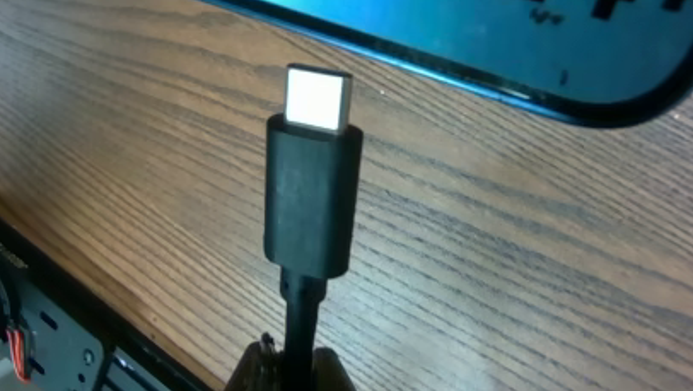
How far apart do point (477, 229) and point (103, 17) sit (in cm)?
22.7

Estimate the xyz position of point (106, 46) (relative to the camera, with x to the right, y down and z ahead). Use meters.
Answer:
(-0.134, -0.083, 0.297)

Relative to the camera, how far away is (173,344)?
13.12 inches

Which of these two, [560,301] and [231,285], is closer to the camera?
[560,301]

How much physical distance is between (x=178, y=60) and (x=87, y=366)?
192 mm

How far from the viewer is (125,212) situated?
0.322 m

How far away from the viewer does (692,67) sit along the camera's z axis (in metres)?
0.053

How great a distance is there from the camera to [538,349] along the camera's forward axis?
25.0 centimetres

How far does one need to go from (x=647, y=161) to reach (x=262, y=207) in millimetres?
172

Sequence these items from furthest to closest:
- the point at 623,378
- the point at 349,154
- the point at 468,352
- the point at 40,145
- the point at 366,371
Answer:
the point at 40,145 > the point at 366,371 > the point at 468,352 > the point at 623,378 > the point at 349,154

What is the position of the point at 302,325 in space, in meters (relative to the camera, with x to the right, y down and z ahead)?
(-0.007, 0.020, 0.088)

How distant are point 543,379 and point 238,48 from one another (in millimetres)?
208

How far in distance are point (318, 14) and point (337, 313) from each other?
23.4 cm

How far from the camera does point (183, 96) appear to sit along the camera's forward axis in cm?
28.6

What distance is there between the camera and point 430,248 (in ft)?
0.842

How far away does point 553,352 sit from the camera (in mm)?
248

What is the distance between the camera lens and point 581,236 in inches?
9.13

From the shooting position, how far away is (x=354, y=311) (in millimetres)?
280

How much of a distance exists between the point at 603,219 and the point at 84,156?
27.9 cm

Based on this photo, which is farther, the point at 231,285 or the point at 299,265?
the point at 231,285

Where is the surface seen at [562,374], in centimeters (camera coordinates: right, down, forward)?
(9.3, 7.7, 25.0)

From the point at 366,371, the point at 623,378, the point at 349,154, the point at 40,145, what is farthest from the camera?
the point at 40,145

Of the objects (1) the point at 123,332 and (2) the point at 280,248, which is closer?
(2) the point at 280,248
